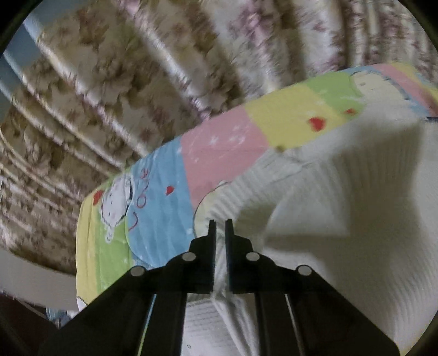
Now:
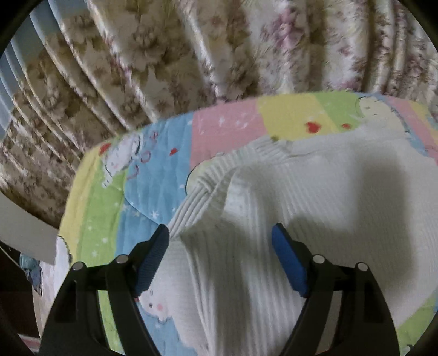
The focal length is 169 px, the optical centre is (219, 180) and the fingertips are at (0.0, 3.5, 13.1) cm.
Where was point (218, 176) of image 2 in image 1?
[229, 214]
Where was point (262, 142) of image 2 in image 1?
[268, 158]
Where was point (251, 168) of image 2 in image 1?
[267, 194]
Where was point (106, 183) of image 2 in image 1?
[109, 238]
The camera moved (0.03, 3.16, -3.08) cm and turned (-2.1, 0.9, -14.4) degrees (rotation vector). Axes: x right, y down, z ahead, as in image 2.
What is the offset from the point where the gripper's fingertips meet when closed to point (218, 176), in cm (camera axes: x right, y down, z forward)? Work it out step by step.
Same point in image 1: (229, 214)
Lens distortion: small
With the camera's turn undone = (229, 214) rotated by (2.1, -0.9, 14.4) degrees = (218, 209)
Disparity in y = 209 - 176 = 33 px
Pixels from centre = 209 - 180 = 29 px
Depth = (focal length × move down - pixels from centre × move ahead) / disparity = (169 × 3.16 - 29 × (-3.08)) / 33 = (534.04 - (-89.32)) / 33 = 623.36 / 33 = 18.9 cm
Right of the camera = (x - centre x) × depth / focal length = (218 - 219) × 18.9 / 169 = -0.1 cm
Down from the camera = (y - centre y) × depth / focal length = (176 - 180) × 18.9 / 169 = -0.4 cm
From the fingertips = (right, down, depth) - fingertips = (-0.1, -0.4, 18.9) - (0.0, 3.5, 13.1) = (-0.1, -3.9, 5.8) cm
Between the fingers? no
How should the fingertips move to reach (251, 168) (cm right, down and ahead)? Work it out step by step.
Same point in image 1: (267, 194)
Lens distortion: small
With the camera's turn undone = (267, 194) rotated by (2.1, -0.9, 14.4) degrees = (260, 199)
Disparity in y = 199 - 168 = 31 px
Pixels from centre = 199 - 180 = 19 px
Depth = (focal length × move down - pixels from centre × move ahead) / disparity = (169 × 3.16 - 19 × (-3.08)) / 31 = (534.04 - (-58.52)) / 31 = 592.56 / 31 = 19.1 cm
Right of the camera = (x - centre x) × depth / focal length = (251 - 219) × 19.1 / 169 = 3.6 cm
Down from the camera = (y - centre y) × depth / focal length = (168 - 180) × 19.1 / 169 = -1.4 cm
From the fingertips = (right, down, depth) - fingertips = (3.6, -1.4, 19.1) - (0.0, 3.5, 13.1) = (3.6, -4.9, 6.0) cm
Between the fingers? no
